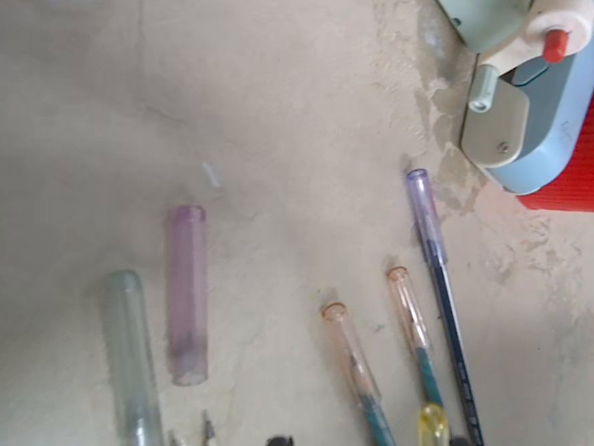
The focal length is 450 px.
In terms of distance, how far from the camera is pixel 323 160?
17.3 centimetres

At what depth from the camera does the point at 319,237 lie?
173 millimetres

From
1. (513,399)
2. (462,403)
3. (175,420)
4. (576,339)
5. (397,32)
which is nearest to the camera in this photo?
(175,420)

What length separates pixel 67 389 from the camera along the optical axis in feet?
0.41

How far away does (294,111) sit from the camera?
0.538 feet

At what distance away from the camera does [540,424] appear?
0.33 metres

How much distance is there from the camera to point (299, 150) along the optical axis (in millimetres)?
166

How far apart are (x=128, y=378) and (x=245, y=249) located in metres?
0.05

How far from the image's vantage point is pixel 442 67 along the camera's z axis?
0.22 meters

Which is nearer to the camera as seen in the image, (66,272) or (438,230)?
(66,272)

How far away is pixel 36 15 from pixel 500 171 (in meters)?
0.19

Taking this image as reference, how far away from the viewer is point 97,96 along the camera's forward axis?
0.411 ft

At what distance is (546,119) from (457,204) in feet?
0.20

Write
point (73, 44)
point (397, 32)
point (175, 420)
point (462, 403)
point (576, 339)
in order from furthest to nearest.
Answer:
point (576, 339)
point (462, 403)
point (397, 32)
point (175, 420)
point (73, 44)

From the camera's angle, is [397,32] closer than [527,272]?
Yes

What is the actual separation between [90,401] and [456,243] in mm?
179

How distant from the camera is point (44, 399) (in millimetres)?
121

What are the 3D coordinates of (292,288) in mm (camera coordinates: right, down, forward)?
(0, 21, 166)

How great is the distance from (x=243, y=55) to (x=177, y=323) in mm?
80

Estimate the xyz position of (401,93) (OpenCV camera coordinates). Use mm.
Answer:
(49, -56, 201)

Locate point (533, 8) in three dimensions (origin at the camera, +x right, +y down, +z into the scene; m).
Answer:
(0.098, -0.083, 0.169)

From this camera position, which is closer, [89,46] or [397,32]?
[89,46]

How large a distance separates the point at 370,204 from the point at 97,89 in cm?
10.7
